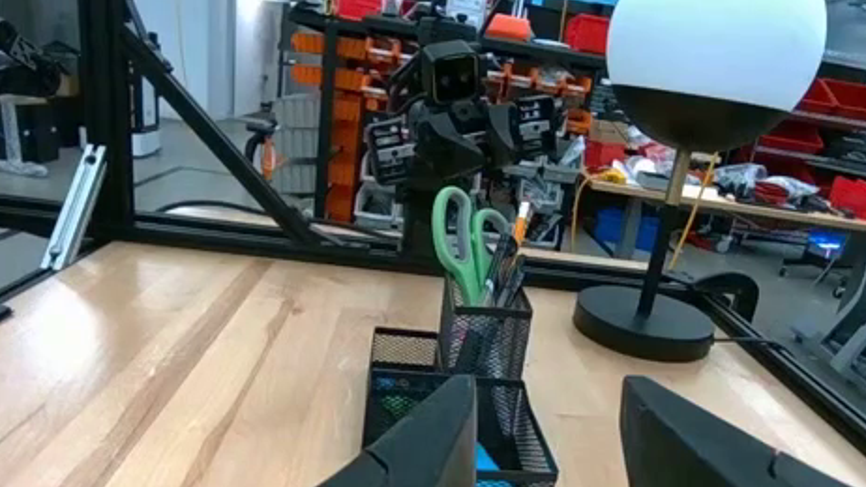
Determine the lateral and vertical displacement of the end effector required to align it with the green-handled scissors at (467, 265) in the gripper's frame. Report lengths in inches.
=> You'd move 1.1 in to the left and 3.2 in down.
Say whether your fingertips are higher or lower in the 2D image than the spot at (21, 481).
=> The fingertips are higher in the 2D image.
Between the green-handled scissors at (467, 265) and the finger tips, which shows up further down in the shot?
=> In the shot, the finger tips appear further down.
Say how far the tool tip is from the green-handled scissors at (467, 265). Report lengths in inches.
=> Estimated at 13.5 in.
